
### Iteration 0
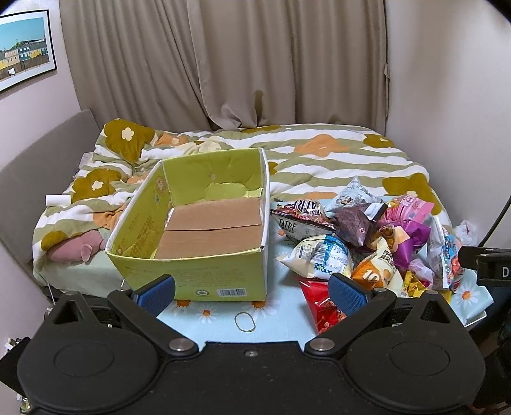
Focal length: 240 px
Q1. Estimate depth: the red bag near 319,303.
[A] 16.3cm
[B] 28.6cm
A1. B

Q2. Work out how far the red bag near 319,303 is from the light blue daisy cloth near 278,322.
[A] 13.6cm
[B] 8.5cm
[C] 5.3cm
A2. B


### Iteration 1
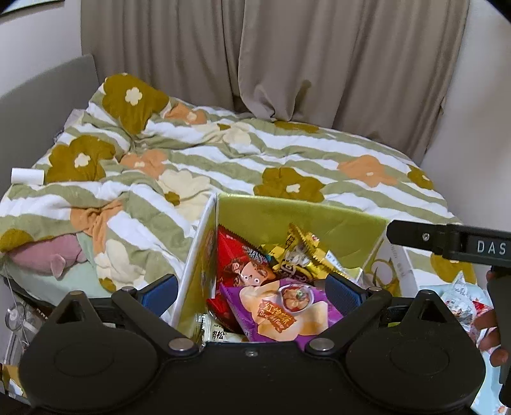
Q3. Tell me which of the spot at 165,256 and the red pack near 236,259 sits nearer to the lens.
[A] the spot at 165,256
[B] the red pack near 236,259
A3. B

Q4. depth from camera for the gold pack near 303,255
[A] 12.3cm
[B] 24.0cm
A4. B

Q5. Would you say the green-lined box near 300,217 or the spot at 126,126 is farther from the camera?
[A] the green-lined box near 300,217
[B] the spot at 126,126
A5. B

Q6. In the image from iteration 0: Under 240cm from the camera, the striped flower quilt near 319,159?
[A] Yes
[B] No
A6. A

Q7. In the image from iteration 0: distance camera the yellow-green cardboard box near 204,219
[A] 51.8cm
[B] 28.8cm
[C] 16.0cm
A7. A

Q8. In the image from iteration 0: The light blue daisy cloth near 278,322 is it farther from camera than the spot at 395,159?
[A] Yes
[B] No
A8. B

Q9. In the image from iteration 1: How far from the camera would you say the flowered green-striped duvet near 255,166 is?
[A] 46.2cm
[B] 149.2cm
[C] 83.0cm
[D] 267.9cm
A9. C

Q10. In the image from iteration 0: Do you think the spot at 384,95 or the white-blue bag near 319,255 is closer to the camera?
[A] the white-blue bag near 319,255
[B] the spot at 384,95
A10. A

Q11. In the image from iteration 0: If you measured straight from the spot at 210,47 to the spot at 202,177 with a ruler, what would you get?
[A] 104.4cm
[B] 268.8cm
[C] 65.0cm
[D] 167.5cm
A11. A

